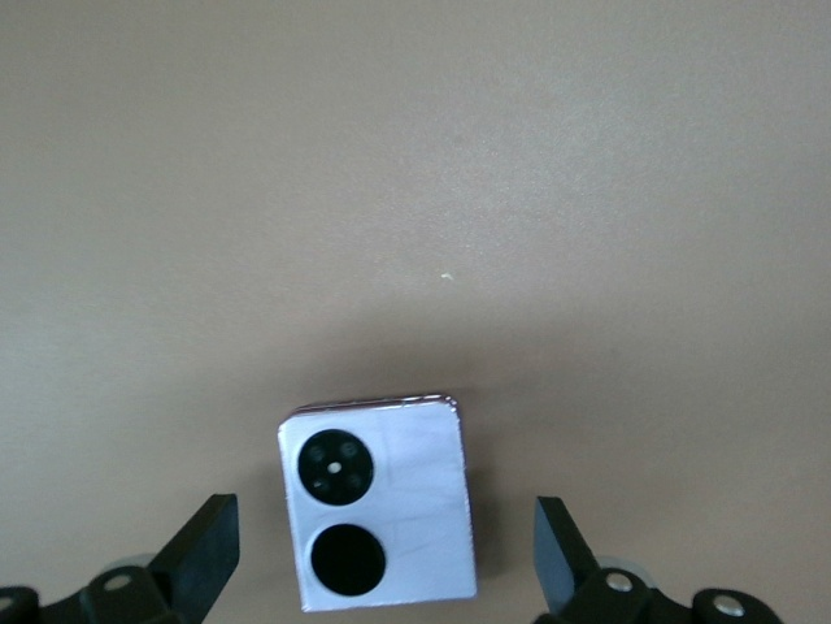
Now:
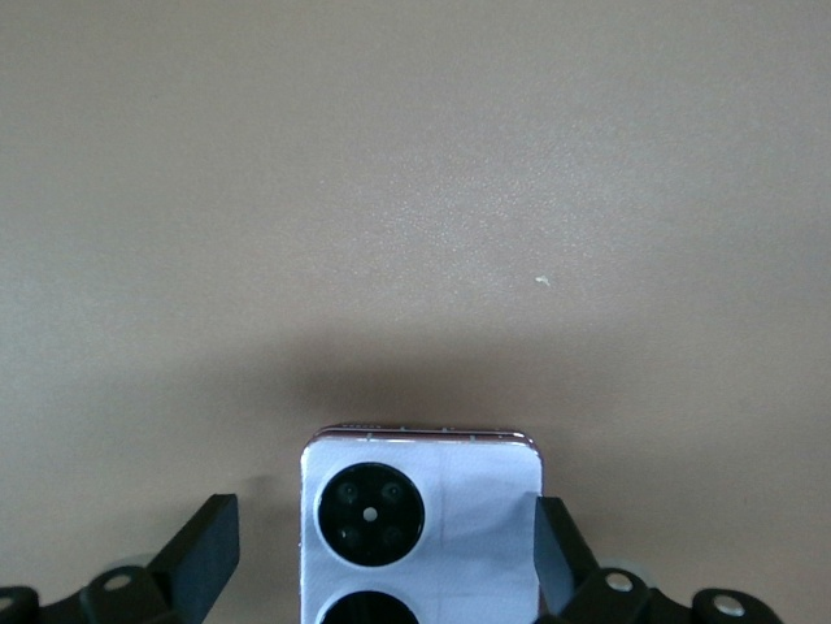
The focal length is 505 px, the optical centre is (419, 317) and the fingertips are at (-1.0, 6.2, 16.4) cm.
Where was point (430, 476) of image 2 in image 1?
[375, 434]
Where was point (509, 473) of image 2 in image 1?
[434, 425]
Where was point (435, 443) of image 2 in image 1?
[375, 410]
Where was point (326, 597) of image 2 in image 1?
[311, 532]
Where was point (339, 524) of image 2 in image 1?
[313, 477]
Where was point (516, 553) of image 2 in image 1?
[446, 484]
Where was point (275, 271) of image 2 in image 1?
[244, 294]
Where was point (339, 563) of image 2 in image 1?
[318, 506]
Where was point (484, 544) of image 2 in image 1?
[422, 479]
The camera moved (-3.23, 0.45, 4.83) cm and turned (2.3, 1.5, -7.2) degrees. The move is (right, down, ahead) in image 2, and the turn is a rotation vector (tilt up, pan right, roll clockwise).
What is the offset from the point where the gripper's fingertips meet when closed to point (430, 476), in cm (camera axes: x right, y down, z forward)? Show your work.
In image 1: (375, 434)
Lens distortion: small
Without the rotation = (375, 434) rotated by (-2.3, -1.5, 7.2) degrees = (345, 449)
Parallax in x = 345 - 430 = -85 px
Pixels from centre = 345 - 419 = -74 px
Depth = (focal length * move right - pixels from centre * move ahead) / parallax = (505 * (-3.23) - (-74) * 4.83) / (-85) = (-1631.15 - (-357.42)) / (-85) = -1273.73 / (-85) = 15.0 cm
Right of the camera = (x - centre x) * depth / focal length = (430 - 419) * 15.0 / 505 = 0.3 cm
Down from the camera = (y - centre y) * depth / focal length = (476 - 317) * 15.0 / 505 = 4.7 cm
Offset = (right, down, depth) - fingertips = (0.3, 4.7, 15.0) - (-1.0, 6.2, 16.4) = (1.3, -1.5, -1.4) cm
Between the fingers? maybe
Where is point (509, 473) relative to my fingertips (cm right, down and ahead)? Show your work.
In image 1: (434, 425)
Lens distortion: small
Without the rotation = (434, 425) rotated by (-2.3, -1.5, 7.2) degrees = (406, 447)
Parallax in x = 406 - 509 = -103 px
Pixels from centre = 406 - 419 = -13 px
Depth = (focal length * move right - pixels from centre * move ahead) / parallax = (505 * (-3.23) - (-13) * 4.83) / (-103) = (-1631.15 - (-62.79)) / (-103) = -1568.36 / (-103) = 15.2 cm
Right of the camera = (x - centre x) * depth / focal length = (509 - 419) * 15.2 / 505 = 2.7 cm
Down from the camera = (y - centre y) * depth / focal length = (473 - 317) * 15.2 / 505 = 4.7 cm
Offset = (right, down, depth) - fingertips = (2.7, 4.7, 15.2) - (-1.0, 6.2, 16.4) = (3.7, -1.5, -1.2) cm
Between the fingers? maybe
